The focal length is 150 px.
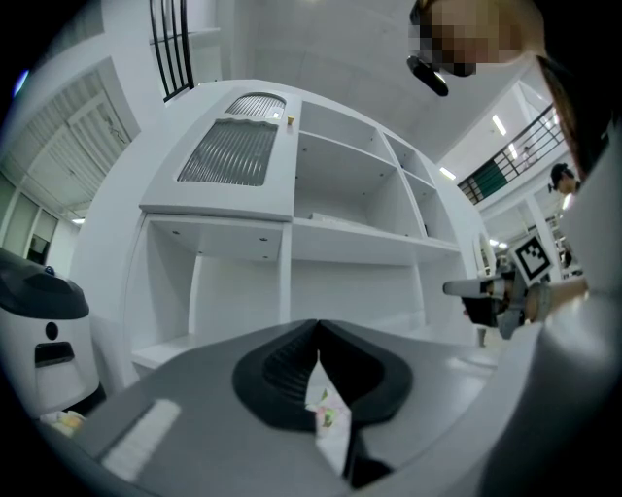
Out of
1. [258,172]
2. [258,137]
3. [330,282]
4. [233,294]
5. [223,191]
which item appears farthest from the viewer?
[330,282]

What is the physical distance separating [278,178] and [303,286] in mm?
367

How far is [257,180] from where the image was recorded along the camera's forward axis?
0.860ft

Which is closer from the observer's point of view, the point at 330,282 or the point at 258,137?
the point at 258,137

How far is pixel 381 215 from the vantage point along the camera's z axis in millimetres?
582

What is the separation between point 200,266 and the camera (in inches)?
16.90

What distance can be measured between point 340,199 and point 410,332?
2.378ft

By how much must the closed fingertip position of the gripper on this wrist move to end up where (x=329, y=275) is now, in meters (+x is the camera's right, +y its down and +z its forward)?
(0.055, 0.052, 0.440)

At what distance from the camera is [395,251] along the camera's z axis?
1.458 ft

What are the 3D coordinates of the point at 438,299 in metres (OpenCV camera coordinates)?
(0.596, 0.247, 0.551)

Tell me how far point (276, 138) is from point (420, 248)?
541 millimetres

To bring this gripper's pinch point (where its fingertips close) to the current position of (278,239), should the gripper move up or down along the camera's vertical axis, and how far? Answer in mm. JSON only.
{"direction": "up", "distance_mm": 71}

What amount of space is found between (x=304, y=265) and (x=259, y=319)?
0.244 metres

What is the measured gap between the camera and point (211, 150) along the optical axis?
262 mm

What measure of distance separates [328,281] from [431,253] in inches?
16.47

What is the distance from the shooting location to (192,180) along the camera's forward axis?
22.7cm

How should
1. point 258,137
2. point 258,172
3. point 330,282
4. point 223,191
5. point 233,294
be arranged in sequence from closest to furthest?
1. point 223,191
2. point 258,172
3. point 258,137
4. point 233,294
5. point 330,282

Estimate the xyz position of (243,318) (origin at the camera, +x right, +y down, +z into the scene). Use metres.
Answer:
(-0.225, 0.230, 0.419)

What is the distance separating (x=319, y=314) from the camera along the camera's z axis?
0.495 metres

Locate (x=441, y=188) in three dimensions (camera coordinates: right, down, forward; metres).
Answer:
(1.323, -0.611, 1.167)

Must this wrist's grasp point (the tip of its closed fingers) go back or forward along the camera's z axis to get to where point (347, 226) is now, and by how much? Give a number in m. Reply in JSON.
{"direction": "forward", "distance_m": 0.196}

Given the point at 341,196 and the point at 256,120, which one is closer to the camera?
the point at 256,120

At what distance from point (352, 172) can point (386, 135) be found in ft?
1.316

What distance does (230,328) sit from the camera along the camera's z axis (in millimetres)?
398

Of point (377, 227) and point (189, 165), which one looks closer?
point (189, 165)

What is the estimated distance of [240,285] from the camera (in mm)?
450

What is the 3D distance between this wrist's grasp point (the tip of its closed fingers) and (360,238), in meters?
0.263
